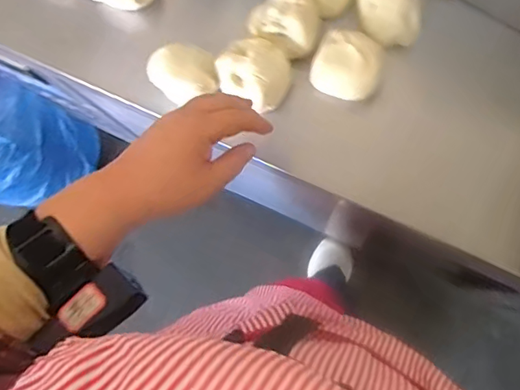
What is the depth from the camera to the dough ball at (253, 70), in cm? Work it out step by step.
Opposite edges: (219, 54), (287, 93)
Actual size parallel to the image plane ~ 8.1 cm
Size in pixels = sqrt((287 - 219)**2 + (93 - 54)**2) = 78 px
Focal length ~ 510 px
Distance from the camera = focal length * actual size / size in pixels = 510 * 8.1 / 78 = 53.0 cm
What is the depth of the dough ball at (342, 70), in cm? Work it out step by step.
Opposite edges: (310, 65), (383, 65)
Actual size parallel to the image plane ~ 7.6 cm
Size in pixels = 383 - 310 = 73 px
Distance from the camera = focal length * actual size / size in pixels = 510 * 7.6 / 73 = 53.1 cm
